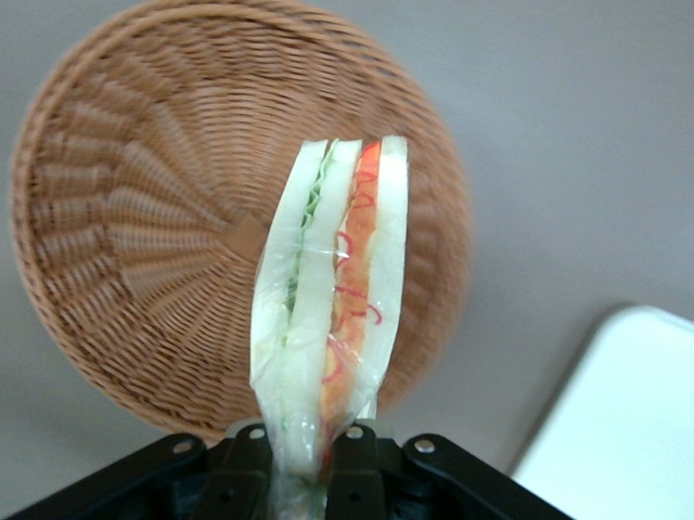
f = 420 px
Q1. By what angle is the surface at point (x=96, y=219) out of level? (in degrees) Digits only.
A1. 56

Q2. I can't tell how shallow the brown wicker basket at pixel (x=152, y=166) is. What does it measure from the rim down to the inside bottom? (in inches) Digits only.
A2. 1.9

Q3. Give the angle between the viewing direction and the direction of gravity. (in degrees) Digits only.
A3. 13

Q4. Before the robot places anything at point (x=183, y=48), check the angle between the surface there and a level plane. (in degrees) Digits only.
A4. 64

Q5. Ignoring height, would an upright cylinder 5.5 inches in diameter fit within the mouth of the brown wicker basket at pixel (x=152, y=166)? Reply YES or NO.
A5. YES.

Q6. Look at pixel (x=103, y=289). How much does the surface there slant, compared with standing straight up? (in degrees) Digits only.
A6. 31

